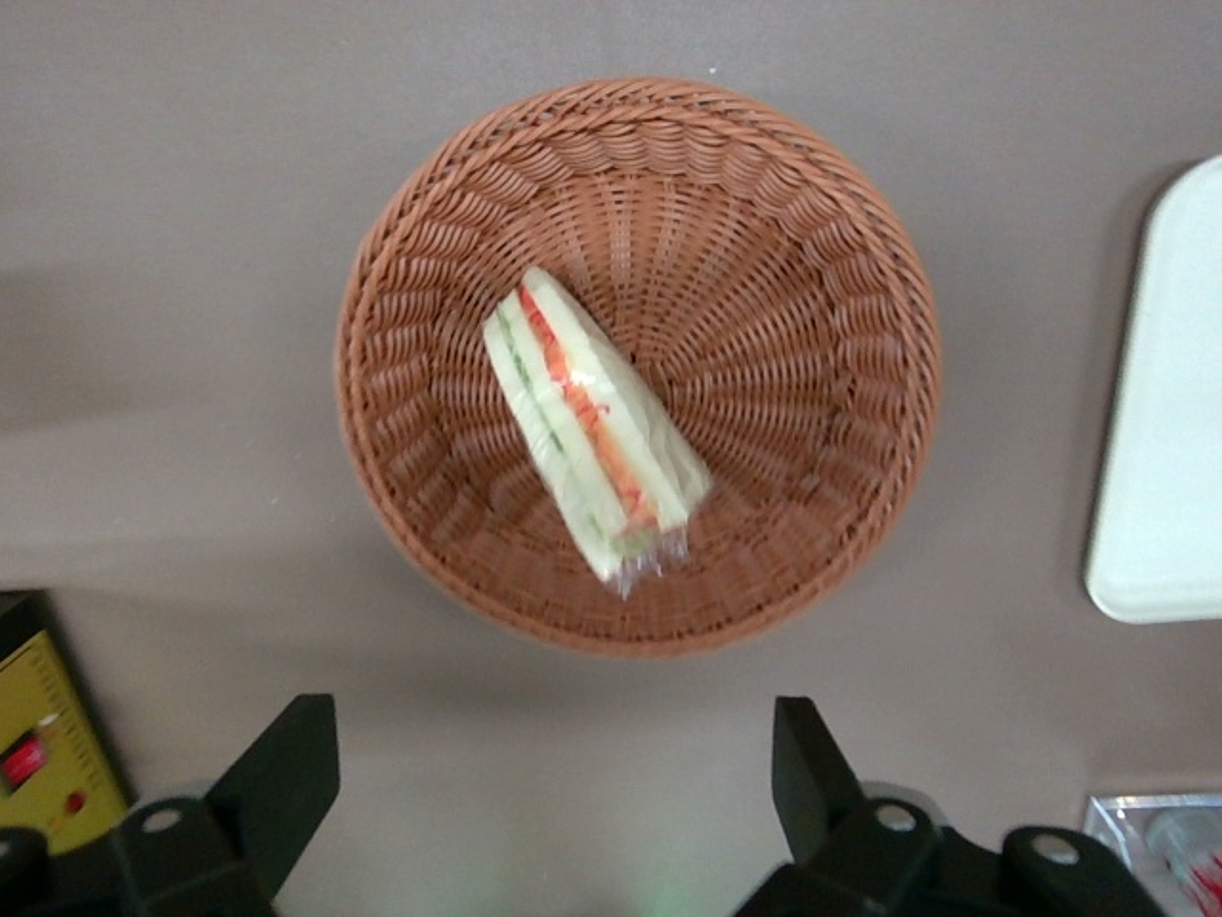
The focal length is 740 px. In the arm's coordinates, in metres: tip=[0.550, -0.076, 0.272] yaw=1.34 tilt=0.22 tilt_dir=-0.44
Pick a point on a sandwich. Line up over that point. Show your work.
Sandwich: at (592, 430)
Going straight down, the gripper lands at: (602, 448)
Error right in the image ≈ -0.004 m
Error up in the image ≈ 0.005 m
Image right, in the arm's axes = (cos(yaw), sin(yaw)) = (cos(1.34), sin(1.34)) = (0.229, 0.973)
Image up, in the arm's axes = (-sin(yaw), cos(yaw)) = (-0.973, 0.229)
Move = error right × image right + error up × image up = -0.004 × (0.229, 0.973) + 0.005 × (-0.973, 0.229) = (-0.006, -0.003) m
Goal = tip + move = (0.550, -0.076) + (-0.006, -0.003) = (0.544, -0.079) m
Distance to move = √((-0.006)² + (-0.003)²) = 0.007 m
Lined up before the move (within 0.02 m)? 0.007 < 0.02, so yes
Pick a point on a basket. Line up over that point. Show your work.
Basket: at (820, 287)
Going straight down, the gripper lands at: (602, 448)
Error right in the image ≈ 0.107 m
Error up in the image ≈ 0.054 m
Image right, in the arm's axes = (cos(yaw), sin(yaw)) = (cos(1.34), sin(1.34)) = (0.229, 0.973)
Image up, in the arm's axes = (-sin(yaw), cos(yaw)) = (-0.973, 0.229)
Move = error right × image right + error up × image up = 0.107 × (0.229, 0.973) + 0.054 × (-0.973, 0.229) = (-0.028, 0.116) m
Goal = tip + move = (0.550, -0.076) + (-0.028, 0.116) = (0.522, 0.040) m
Distance to move = √((-0.028)² + 0.116²) = 0.119 m
Lined up before the move (within 0.02 m)? 0.119 ≥ 0.02, so no
